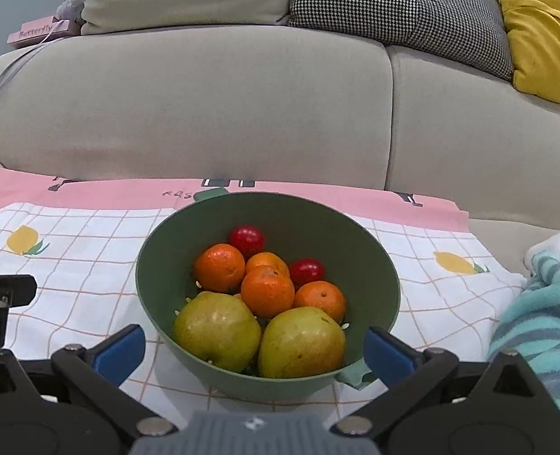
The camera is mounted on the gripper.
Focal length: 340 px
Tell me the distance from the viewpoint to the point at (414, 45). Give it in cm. 56.1cm from the camera.
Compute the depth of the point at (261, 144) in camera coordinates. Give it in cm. About 54.9cm from the camera.
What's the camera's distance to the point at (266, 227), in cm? 33.6cm from the camera.
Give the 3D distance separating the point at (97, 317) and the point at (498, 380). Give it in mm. It's about 312mm.
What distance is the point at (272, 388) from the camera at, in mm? The camera is 171mm from the point at (272, 388).
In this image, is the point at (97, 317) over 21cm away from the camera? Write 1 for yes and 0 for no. 1
